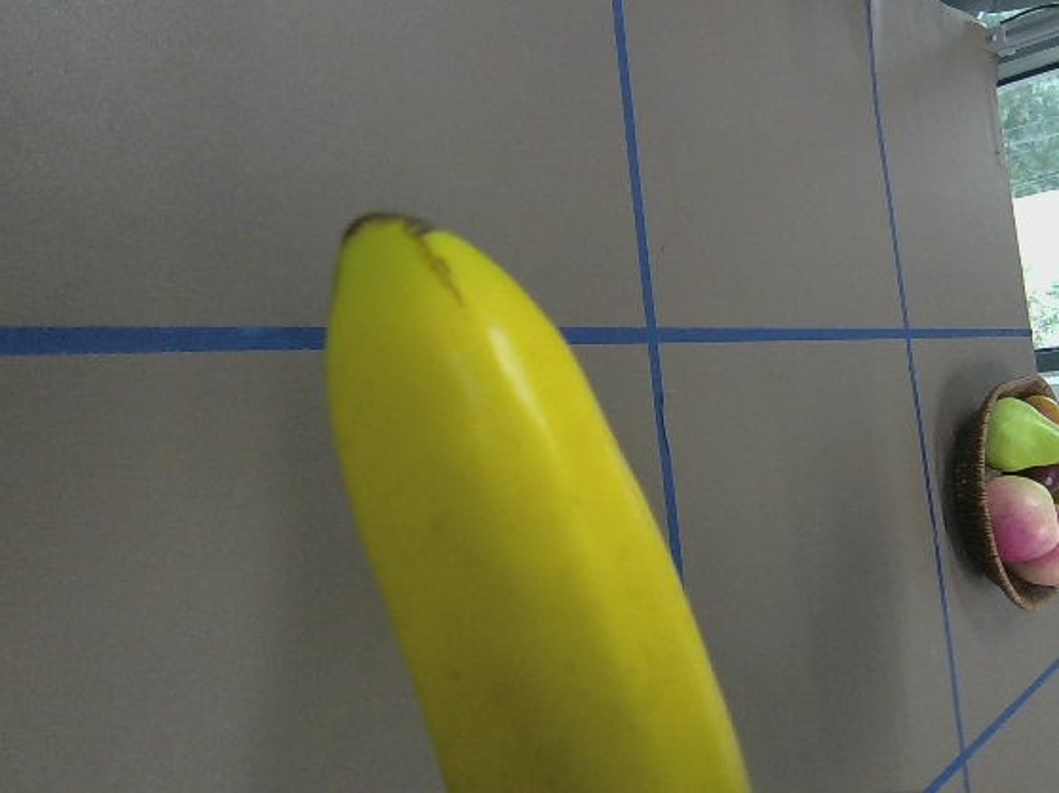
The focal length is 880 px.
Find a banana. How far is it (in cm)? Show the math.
Position in the image: (540, 611)
Opposite edges: (373, 567), (632, 477)
Apparent size = √((632 − 373)² + (567 − 477)²) = 274 px
Actual size ≈ 4.3 cm
Depth = focal length × actual size ÷ apparent size = 880 × 4.3 ÷ 274 = 13.8 cm
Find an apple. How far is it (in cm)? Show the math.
Position in the image: (1018, 502)
Opposite edges: (1015, 476), (1032, 558)
Apparent size = √((1032 − 1015)² + (558 − 476)²) = 84 px
Actual size ≈ 8.6 cm
Depth = focal length × actual size ÷ apparent size = 880 × 8.6 ÷ 84 = 90.1 cm
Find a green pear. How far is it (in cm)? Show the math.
Position in the image: (1021, 440)
Opposite edges: (1030, 406), (1030, 466)
Apparent size = 466 − 406 = 60 px
Actual size ≈ 6.5 cm
Depth = focal length × actual size ÷ apparent size = 880 × 6.5 ÷ 60 = 95.3 cm
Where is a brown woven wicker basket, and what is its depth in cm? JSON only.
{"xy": [972, 474], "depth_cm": 89.9}
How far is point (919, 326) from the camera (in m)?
0.878
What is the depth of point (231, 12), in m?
0.376
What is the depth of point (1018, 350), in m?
1.093
